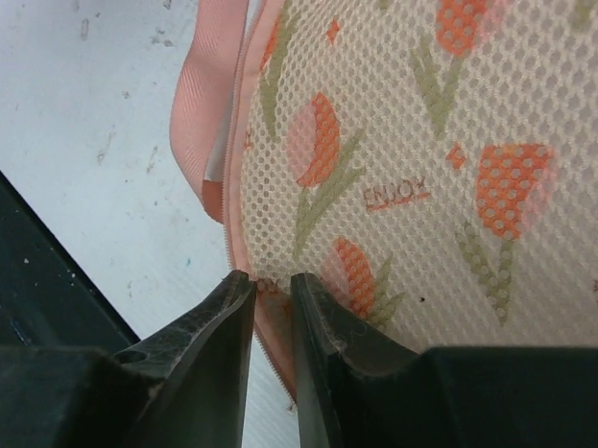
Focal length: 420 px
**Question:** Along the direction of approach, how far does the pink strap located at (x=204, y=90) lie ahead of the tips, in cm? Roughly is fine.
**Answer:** Approx. 7 cm.

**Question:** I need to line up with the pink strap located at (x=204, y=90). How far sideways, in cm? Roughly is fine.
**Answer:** Left: 3 cm.

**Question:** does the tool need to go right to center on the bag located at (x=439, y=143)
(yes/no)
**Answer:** Yes.

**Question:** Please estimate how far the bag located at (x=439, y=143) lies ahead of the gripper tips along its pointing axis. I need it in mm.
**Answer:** Approx. 8 mm.

